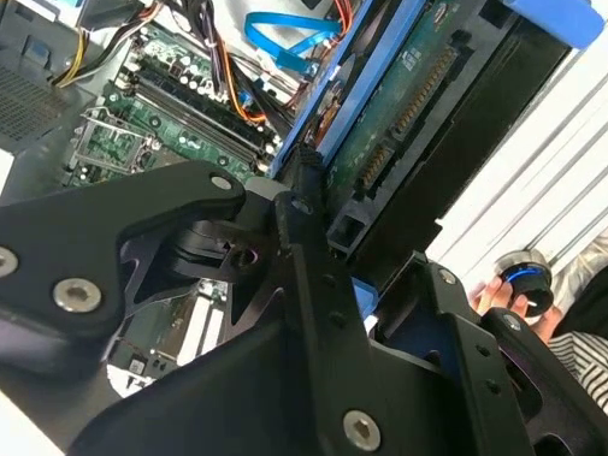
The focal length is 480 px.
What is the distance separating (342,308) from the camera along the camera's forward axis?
0.277 ft

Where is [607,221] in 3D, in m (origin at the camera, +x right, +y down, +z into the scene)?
(0.348, -0.007, 0.535)

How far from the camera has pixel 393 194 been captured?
0.122m

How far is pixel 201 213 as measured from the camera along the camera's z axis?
0.328ft

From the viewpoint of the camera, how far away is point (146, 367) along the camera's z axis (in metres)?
0.439

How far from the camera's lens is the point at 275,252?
0.345ft

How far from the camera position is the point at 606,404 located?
748 mm

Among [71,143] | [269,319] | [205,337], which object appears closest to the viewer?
[269,319]

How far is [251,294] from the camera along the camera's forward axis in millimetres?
108

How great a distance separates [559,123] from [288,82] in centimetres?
28.7

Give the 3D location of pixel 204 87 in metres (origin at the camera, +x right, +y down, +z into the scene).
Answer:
(-0.092, -0.130, 0.439)

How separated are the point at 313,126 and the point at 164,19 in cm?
31.3

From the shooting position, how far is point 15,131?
14.04 inches

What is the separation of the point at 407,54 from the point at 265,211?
5.8 cm

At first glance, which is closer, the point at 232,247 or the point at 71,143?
the point at 232,247

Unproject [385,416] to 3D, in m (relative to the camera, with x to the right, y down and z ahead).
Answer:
(0.011, 0.027, 0.067)

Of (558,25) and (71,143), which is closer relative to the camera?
(558,25)

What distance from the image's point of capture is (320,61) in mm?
380

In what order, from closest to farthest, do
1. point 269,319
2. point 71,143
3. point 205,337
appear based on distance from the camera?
point 269,319 → point 71,143 → point 205,337

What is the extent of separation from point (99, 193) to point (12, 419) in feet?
0.132

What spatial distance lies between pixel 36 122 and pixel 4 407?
378mm

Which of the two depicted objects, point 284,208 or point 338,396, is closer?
point 338,396

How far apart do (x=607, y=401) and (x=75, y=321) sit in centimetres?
89.8
